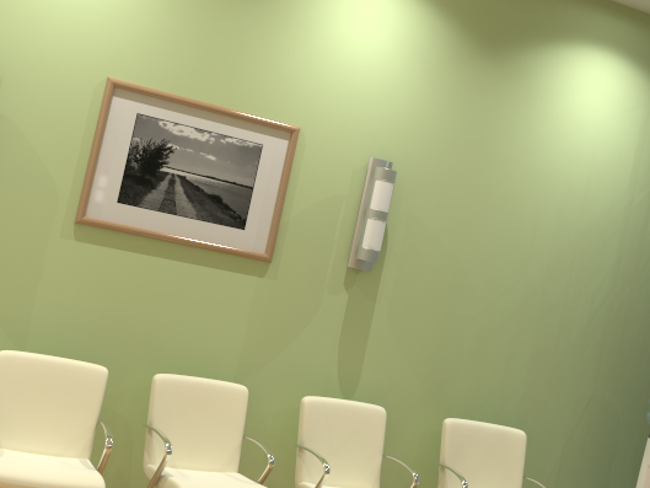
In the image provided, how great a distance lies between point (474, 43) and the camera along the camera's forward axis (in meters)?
5.86

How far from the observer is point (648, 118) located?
636 cm

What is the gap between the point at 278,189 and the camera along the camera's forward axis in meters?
5.47

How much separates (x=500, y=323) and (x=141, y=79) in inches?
94.0

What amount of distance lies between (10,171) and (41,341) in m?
0.79

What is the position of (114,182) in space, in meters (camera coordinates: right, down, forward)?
(-0.99, -0.29, 5.14)

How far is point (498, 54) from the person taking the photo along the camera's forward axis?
5.92 meters

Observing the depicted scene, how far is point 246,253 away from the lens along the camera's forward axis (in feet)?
17.7

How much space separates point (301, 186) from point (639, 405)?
8.27ft

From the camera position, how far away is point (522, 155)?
6033mm

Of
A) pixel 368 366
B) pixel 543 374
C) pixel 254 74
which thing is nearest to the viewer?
pixel 254 74

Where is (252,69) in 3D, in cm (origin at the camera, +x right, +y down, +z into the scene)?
(-36, -87, 537)

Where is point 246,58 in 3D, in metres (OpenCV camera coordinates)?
(-0.39, -0.92, 5.35)

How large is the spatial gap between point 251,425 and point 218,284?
736mm

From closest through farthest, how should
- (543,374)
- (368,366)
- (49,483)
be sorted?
1. (49,483)
2. (368,366)
3. (543,374)

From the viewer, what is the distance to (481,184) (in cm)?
594

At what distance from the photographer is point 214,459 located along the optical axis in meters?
5.20

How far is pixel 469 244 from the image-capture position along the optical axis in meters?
5.94

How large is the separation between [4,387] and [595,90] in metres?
3.59

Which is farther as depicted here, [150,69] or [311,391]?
[311,391]

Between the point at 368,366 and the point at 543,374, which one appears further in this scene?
the point at 543,374

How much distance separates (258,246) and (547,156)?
1782 mm

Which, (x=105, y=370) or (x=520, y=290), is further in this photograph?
(x=520, y=290)
